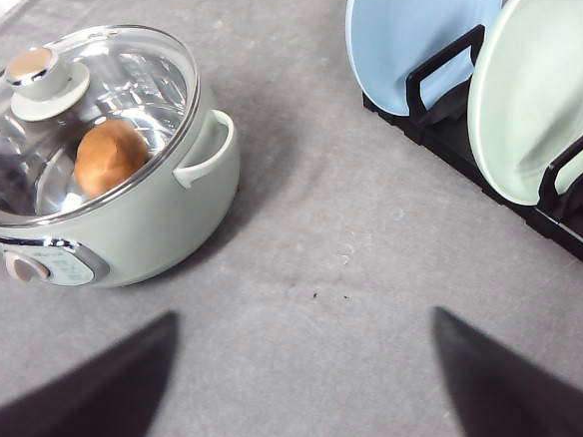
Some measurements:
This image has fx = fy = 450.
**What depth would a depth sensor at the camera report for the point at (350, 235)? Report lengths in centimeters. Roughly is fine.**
45 centimeters

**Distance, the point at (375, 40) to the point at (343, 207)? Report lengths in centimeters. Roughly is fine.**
17 centimeters

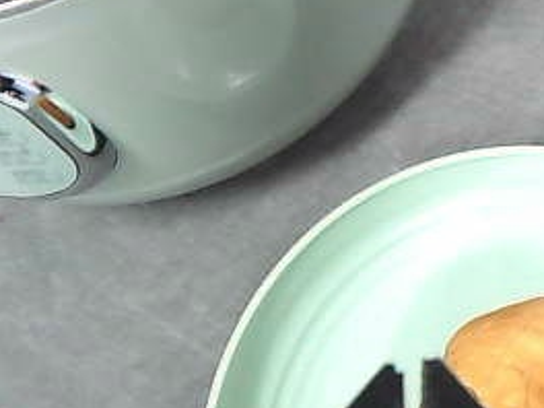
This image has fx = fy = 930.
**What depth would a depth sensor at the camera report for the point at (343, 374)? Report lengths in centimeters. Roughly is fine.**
33 centimeters

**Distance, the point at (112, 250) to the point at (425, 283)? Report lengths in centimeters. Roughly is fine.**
13 centimeters

